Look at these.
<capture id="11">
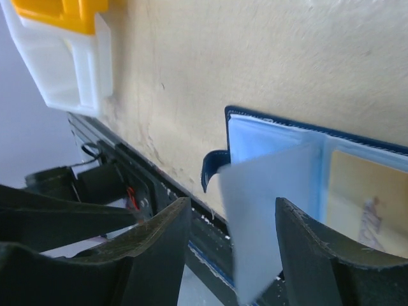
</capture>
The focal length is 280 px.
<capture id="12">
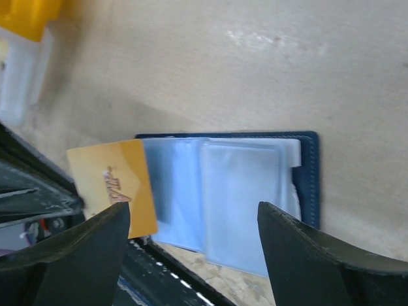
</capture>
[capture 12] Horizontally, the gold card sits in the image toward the left.
